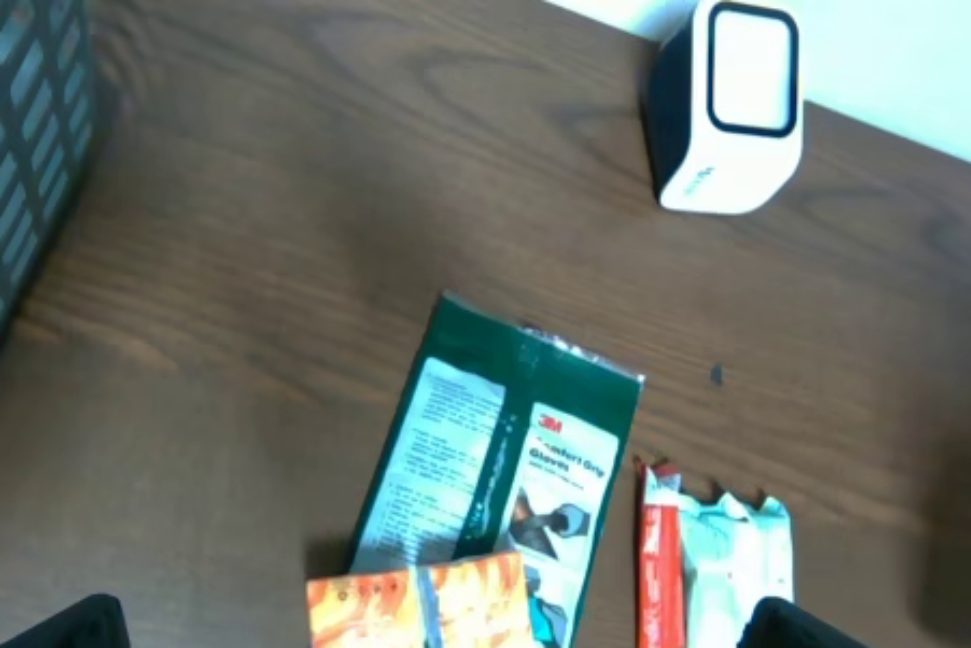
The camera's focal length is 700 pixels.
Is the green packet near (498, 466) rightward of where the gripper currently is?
Yes.

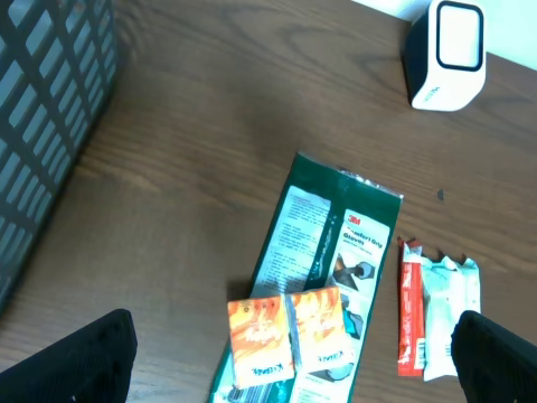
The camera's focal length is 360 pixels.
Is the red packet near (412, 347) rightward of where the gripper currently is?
Yes.

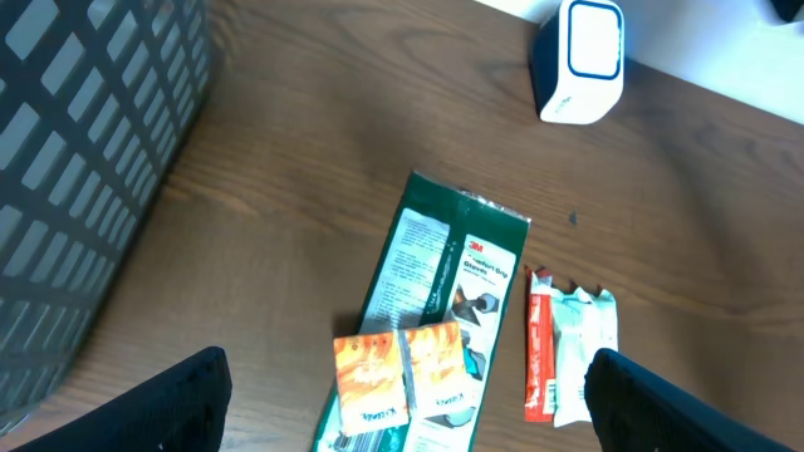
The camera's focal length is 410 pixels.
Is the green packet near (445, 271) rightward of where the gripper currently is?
Yes.

